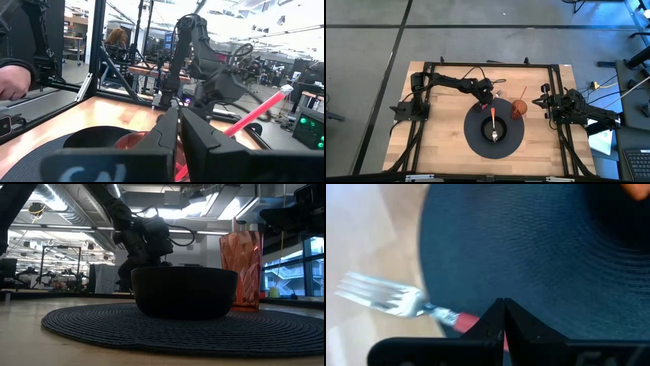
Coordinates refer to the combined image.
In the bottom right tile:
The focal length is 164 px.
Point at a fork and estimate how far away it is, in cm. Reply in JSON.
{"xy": [402, 302], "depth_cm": 14.5}
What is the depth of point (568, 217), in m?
0.145
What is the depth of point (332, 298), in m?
0.161
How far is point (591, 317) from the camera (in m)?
0.123
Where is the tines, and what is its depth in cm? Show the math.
Position in the image: (374, 292)
Edges: (372, 308), (380, 279)
Size in pixels = √((380 - 372)² + (308 - 279)²) = 30 px
True size ≈ 2.8 cm
Depth = focal length · true size / size in pixels = 164 · 2.8 / 30 = 15.3 cm
